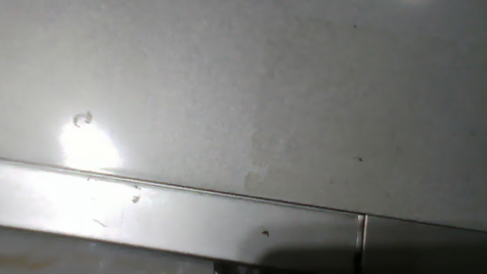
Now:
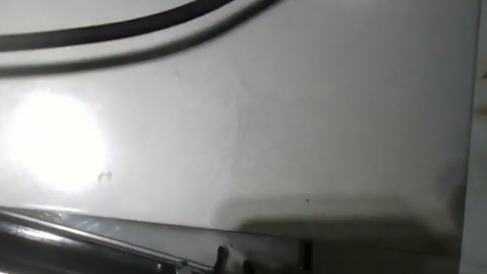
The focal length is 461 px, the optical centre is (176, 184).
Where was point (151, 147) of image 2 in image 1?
[147, 80]
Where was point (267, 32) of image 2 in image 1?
out of view
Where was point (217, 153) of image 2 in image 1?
[236, 91]
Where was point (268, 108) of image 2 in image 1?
[309, 33]
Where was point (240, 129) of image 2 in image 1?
[270, 59]
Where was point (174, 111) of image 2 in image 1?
[180, 33]
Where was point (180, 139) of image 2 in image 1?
[186, 70]
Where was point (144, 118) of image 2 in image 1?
[139, 40]
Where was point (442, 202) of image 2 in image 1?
out of view
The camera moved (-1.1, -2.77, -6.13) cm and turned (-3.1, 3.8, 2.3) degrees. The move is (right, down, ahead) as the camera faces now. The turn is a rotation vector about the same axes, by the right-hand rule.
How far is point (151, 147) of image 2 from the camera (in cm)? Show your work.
Match in image 1: (147, 80)
Lens distortion: small
With the camera's turn undone = (147, 80) rotated by (3.1, -3.8, -2.3) degrees = (111, 55)
Shift in y = 55 - 147 = -92 px
Pixels from centre = 55 - 184 = -129 px
Depth = (focal length * move down - pixels from centre * move ahead) / shift = (461 * (-2.77) - (-129) * (-6.13)) / (-92) = (-1276.97 - 790.77) / (-92) = -2067.74 / (-92) = 22.5 cm
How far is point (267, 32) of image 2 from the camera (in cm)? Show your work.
Match in image 1: out of view, so can't triangulate
Depth by eye ≈ 22.8 cm
